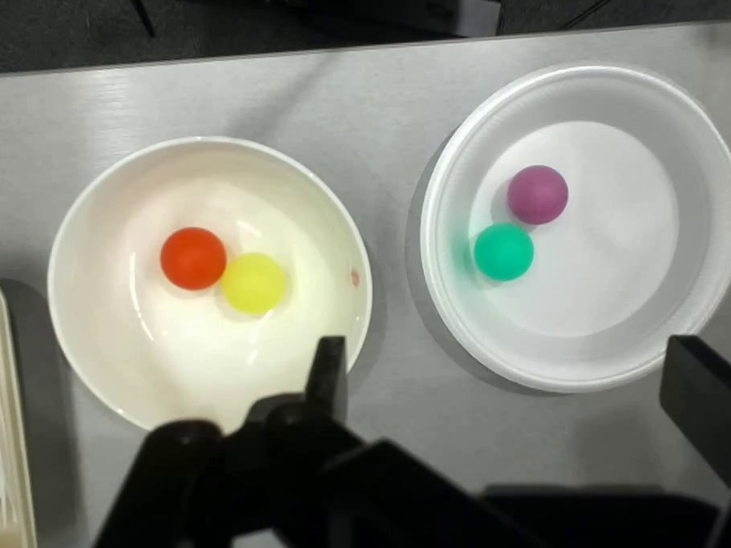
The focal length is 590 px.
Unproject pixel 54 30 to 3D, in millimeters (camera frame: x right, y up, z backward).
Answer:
(-578, 452, -1121)

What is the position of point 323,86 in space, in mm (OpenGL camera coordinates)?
(-28, 125, -395)

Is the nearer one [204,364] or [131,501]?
[131,501]

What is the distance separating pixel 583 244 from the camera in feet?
1.380

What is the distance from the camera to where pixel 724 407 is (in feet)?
0.413

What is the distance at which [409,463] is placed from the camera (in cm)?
9.4

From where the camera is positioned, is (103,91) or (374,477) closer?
(374,477)

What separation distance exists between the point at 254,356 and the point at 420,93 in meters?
0.211

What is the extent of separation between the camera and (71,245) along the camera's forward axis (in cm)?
33.5

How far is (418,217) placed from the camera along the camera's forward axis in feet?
1.356

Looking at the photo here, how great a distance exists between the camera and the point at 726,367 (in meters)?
0.132

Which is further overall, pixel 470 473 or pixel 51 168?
pixel 470 473

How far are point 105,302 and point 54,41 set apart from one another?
0.976 m

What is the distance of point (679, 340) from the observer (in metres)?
0.148

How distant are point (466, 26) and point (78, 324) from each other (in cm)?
95.4

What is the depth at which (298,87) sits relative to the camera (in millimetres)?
394

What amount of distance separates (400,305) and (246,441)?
12.23 inches
